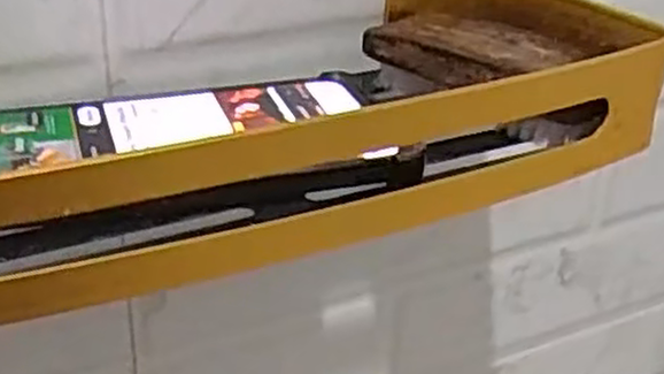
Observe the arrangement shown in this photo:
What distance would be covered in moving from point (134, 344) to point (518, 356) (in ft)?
0.88

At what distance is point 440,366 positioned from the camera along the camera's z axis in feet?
1.75

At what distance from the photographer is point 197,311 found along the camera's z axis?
1.386 ft

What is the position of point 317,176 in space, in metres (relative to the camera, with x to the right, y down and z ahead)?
(-0.005, -0.003, 0.300)

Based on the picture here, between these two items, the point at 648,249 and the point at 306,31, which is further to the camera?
the point at 648,249

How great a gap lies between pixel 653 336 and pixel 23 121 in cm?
48.7

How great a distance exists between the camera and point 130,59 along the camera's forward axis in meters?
0.35

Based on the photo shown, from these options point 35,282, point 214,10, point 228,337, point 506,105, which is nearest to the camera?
point 35,282

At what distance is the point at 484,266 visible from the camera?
51.4 centimetres

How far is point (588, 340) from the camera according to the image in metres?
0.59

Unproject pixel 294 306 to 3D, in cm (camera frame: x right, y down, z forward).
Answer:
(-2.0, 6.3, 45.7)

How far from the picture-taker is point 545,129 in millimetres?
342

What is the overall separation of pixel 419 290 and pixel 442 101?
0.23 meters

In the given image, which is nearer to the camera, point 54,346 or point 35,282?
point 35,282

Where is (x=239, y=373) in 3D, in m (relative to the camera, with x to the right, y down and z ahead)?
(-0.049, 0.099, 0.453)

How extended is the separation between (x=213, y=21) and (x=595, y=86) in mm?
154

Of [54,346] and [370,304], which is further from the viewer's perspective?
[370,304]

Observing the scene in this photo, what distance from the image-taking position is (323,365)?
480 mm

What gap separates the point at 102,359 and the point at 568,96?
238mm

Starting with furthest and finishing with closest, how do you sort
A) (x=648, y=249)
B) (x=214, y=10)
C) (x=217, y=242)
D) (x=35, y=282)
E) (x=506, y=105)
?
(x=648, y=249) > (x=214, y=10) > (x=506, y=105) > (x=217, y=242) > (x=35, y=282)

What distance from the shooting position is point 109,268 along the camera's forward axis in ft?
0.80

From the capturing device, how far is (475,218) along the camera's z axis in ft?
1.63

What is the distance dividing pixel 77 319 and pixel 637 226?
361mm
